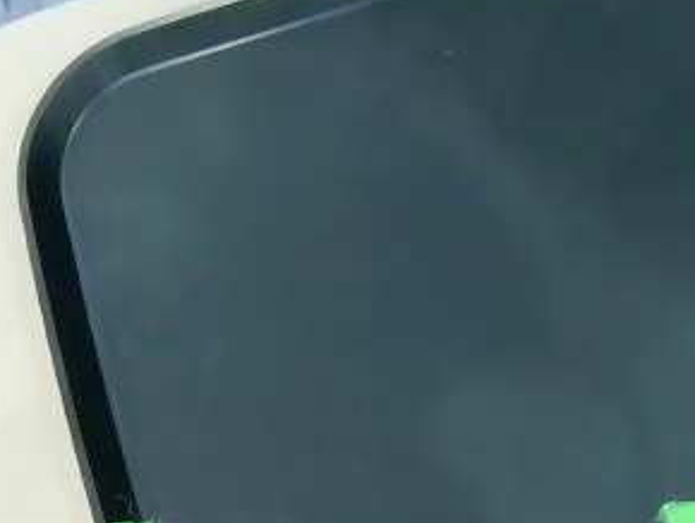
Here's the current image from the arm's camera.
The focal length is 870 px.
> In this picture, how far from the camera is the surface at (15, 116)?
Around 13.6in.
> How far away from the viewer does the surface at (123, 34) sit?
Around 13.2in.
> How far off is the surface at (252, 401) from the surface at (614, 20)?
Around 8.3in.
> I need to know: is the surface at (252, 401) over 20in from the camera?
No.
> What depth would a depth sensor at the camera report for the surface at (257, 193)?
Around 12.9in.
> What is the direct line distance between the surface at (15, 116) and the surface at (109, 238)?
Around 2.9in.
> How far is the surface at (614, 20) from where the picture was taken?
Around 13.3in.
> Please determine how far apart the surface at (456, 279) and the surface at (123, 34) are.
Around 6.5in.
